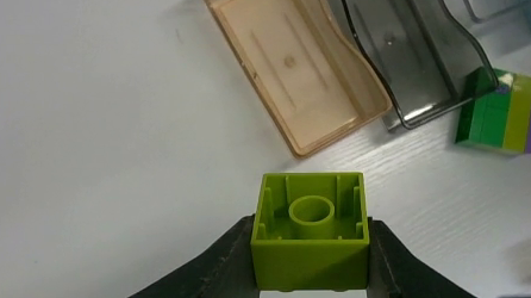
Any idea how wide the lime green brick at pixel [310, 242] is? 3.2 cm
